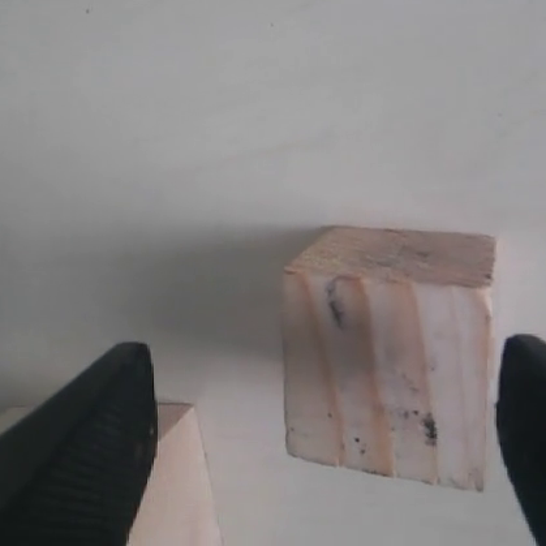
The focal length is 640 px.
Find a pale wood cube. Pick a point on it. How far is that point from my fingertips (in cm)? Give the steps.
Where the fingertips would meet: at (327, 388), depth ≈ 12.0 cm
Pale wood cube: at (388, 308), depth ≈ 14.9 cm
Forward = object depth - fingertip depth = 14.9 - 12.0 = 2.9 cm
Right of the fingertips ≈ 1.5 cm
Down from the fingertips ≈ -1.0 cm
Distance = √(forward² + right² + down²) = √(2.9² + 1.5² + (-1.0)²) = 3.4 cm
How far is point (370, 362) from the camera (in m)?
0.15
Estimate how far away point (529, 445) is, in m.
0.10
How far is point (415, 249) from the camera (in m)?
0.17
